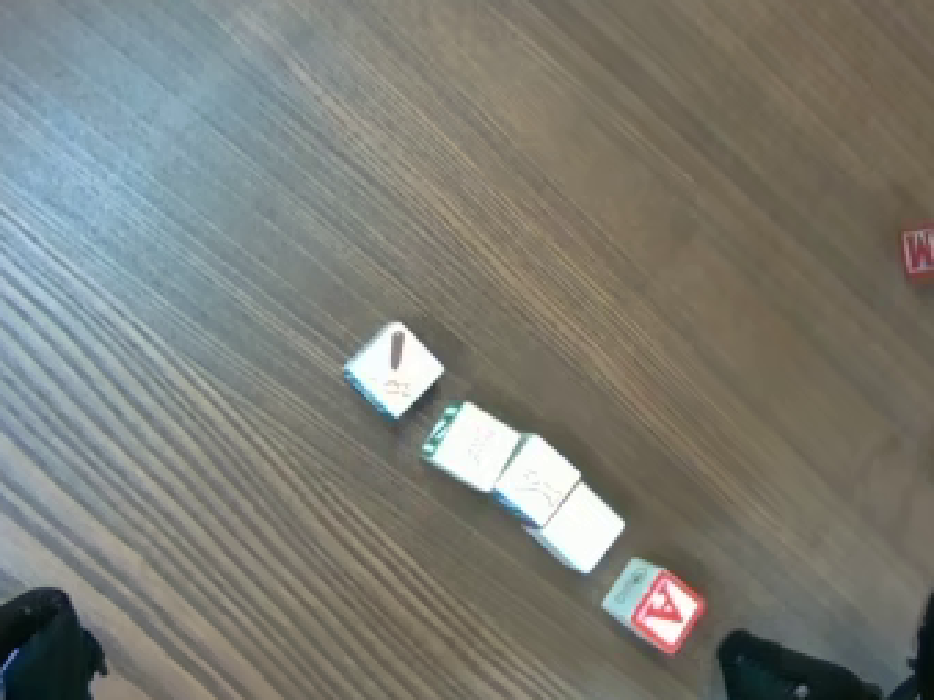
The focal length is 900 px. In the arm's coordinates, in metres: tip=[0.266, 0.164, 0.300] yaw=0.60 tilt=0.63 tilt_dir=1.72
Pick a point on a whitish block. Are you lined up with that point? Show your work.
Whitish block: at (585, 525)
Spot straight below the gripper: (301, 463)
Offset right in the picture ≈ 0.123 m
Offset up in the picture ≈ -0.027 m
Picture right, in the arm's axes = (cos(yaw), sin(yaw)) = (cos(0.60), sin(0.60)) = (0.825, 0.565)
Picture up, in the arm's axes = (-sin(yaw), cos(yaw)) = (-0.565, 0.825)
Move = offset right · picture right + offset up · picture up = 0.123 · (0.825, 0.565) + (-0.027) · (-0.565, 0.825) = (0.117, 0.047) m
Target = tip + move = (0.266, 0.164) + (0.117, 0.047) = (0.383, 0.211) m
Length of the move = √(0.117² + 0.047²) = 0.126 m
Lined up (within 0.02 m)? 0.126 ≥ 0.02, so no
